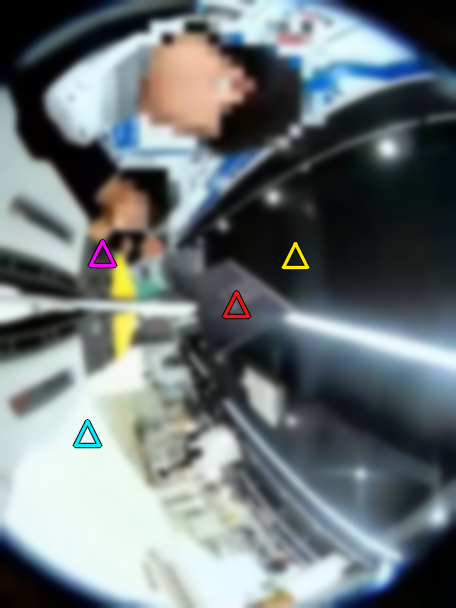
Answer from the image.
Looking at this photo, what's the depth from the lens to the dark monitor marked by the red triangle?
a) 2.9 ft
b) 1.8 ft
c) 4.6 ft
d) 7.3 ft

a) 2.9 ft

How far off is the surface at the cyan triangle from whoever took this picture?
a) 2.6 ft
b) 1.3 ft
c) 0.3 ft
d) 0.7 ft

b) 1.3 ft

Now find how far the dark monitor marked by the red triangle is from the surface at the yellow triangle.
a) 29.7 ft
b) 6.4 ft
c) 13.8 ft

b) 6.4 ft

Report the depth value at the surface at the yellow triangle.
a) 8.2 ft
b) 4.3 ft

a) 8.2 ft

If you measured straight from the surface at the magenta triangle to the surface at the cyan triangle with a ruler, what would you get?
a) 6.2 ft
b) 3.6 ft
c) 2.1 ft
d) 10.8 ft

c) 2.1 ft

